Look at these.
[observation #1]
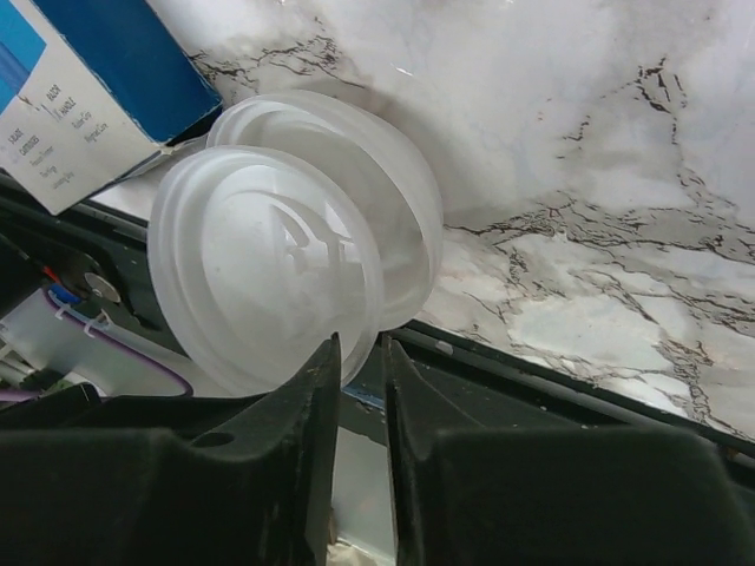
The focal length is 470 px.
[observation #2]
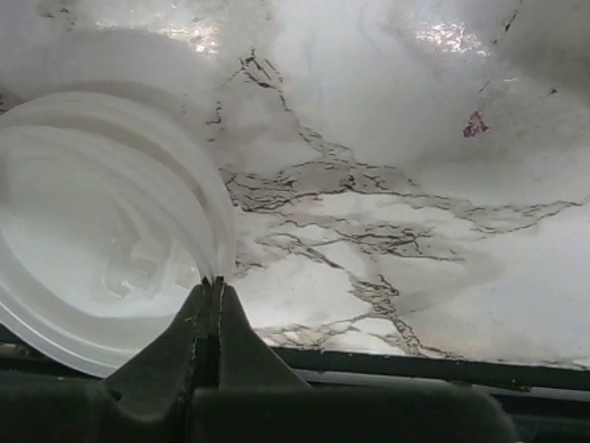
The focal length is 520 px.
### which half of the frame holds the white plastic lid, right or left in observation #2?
left

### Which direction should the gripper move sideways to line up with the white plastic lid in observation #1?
left

